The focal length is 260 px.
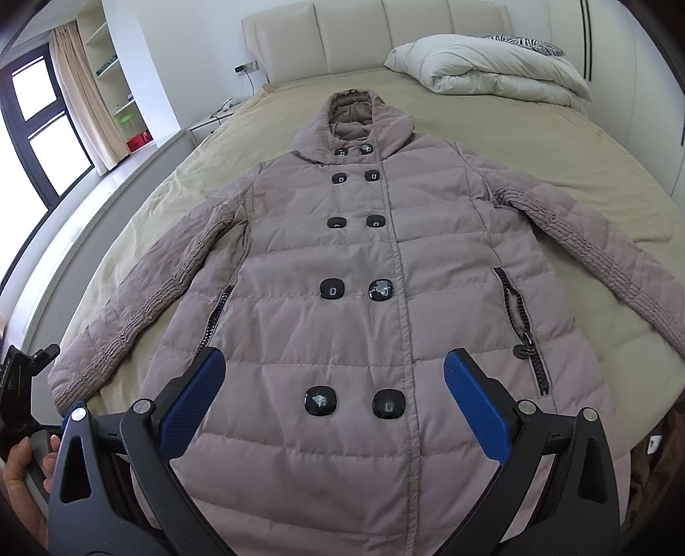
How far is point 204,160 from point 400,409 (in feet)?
2.639

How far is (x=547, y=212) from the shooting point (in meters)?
0.268

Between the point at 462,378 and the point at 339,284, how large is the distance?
20.8cm

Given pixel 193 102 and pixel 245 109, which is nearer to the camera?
pixel 245 109

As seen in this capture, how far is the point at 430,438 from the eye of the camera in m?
0.173

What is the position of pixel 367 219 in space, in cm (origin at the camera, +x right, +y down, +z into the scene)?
(4.4, -7.7, 35.7)

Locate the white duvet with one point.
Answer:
(492,69)

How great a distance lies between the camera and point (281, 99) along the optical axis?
106.9 cm

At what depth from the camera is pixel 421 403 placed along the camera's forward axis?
0.193 metres

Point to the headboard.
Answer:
[377,38]

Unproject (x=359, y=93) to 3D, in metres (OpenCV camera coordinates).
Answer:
(0.062, -0.480, 0.579)

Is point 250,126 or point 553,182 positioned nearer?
point 553,182

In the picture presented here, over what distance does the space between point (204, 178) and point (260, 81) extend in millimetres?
1588

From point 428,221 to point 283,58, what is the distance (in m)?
1.787

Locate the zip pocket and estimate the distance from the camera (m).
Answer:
[522,324], 0.214 m

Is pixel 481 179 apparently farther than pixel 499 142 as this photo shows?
No

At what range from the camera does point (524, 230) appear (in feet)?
0.921

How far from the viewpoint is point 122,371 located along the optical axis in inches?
10.64

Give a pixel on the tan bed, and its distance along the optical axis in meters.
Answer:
(534,141), 0.465 meters

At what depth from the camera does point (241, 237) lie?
0.387 metres

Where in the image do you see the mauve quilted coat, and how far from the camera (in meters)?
(342, 265), 0.308 meters

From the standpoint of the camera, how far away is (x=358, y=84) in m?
1.054
